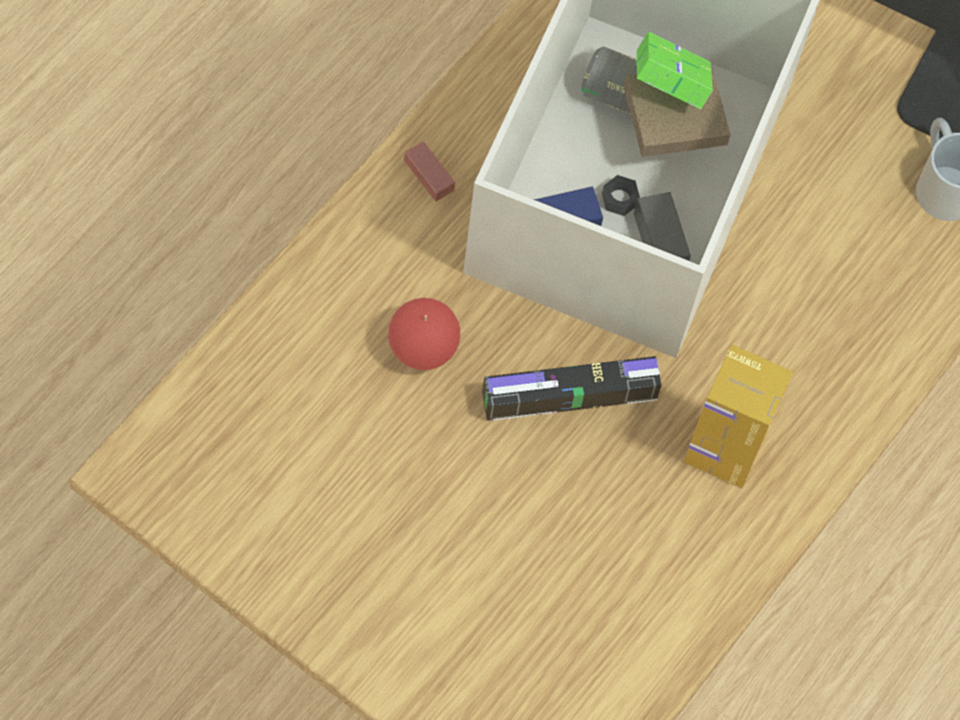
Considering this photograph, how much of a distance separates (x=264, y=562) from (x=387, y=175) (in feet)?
1.607

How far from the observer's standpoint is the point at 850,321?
9.636ft

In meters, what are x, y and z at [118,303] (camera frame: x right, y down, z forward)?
(-0.528, -0.083, 3.776)

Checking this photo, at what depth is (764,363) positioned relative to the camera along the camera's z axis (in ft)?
8.878

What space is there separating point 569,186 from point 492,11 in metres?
1.091

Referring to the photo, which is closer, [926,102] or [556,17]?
[556,17]

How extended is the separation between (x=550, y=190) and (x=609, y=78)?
0.478ft

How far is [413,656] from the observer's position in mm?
2746

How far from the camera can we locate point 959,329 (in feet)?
9.650

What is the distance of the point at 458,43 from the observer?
3988 mm

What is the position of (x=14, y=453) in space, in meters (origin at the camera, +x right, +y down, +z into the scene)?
(-0.662, 0.133, 3.672)

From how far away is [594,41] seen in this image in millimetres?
3062

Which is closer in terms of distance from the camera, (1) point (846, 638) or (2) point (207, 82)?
(1) point (846, 638)

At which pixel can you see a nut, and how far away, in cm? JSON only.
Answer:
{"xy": [623, 186], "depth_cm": 297.4}

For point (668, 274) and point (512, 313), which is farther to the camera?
point (512, 313)

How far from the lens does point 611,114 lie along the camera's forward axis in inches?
119.03

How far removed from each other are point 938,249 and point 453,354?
1.921ft

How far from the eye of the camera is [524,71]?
9.984ft
